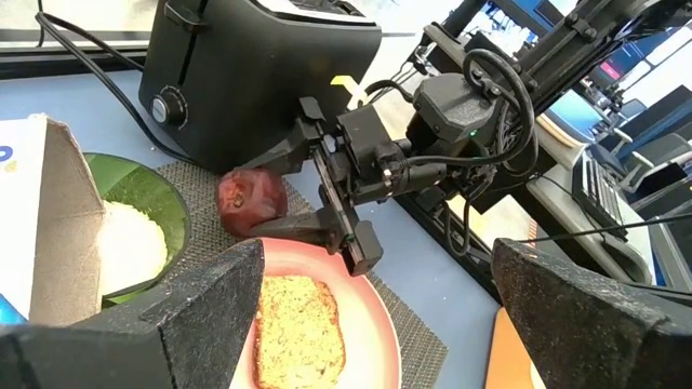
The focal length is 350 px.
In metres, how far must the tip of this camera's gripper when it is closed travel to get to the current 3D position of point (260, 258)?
0.04

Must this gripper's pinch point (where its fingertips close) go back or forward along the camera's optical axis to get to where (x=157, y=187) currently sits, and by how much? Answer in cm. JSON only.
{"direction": "forward", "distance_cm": 10.8}

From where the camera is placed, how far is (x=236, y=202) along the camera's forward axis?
0.30 metres

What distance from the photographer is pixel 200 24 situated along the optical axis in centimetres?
27.4

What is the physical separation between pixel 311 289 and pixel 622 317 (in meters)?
0.30

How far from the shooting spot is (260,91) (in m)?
0.31

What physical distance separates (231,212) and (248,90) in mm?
106

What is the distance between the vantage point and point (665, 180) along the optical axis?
12.698 ft

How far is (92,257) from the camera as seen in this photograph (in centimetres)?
14.4

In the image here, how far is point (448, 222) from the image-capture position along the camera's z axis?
1.713 feet

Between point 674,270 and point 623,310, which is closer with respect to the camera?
point 623,310

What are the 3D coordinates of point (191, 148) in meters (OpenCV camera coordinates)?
(-0.159, -0.050, 0.353)

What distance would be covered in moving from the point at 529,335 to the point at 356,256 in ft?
0.71

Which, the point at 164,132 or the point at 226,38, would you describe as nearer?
the point at 226,38

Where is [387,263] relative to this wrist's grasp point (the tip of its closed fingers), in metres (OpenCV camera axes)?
(0.039, 0.064, 0.334)

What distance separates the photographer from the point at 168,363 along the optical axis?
0.06 metres

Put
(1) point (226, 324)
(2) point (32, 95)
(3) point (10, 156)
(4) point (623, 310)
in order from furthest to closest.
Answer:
(2) point (32, 95) > (3) point (10, 156) > (1) point (226, 324) > (4) point (623, 310)

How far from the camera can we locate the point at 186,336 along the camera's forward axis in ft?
0.23

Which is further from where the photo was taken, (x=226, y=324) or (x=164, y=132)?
(x=164, y=132)

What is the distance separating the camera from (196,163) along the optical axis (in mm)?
372

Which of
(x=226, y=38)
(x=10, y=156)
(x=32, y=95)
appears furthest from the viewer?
(x=32, y=95)

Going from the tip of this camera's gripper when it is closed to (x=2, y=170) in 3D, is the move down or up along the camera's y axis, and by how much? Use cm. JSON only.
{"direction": "up", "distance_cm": 2.8}

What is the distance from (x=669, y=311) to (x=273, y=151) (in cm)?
31.2

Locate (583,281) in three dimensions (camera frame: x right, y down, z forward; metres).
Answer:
(0.050, 0.018, 0.074)

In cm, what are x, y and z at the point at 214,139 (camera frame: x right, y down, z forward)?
(-13.0, -5.6, 33.9)

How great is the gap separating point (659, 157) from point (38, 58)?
5137 millimetres

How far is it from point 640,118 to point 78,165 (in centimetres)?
553.9
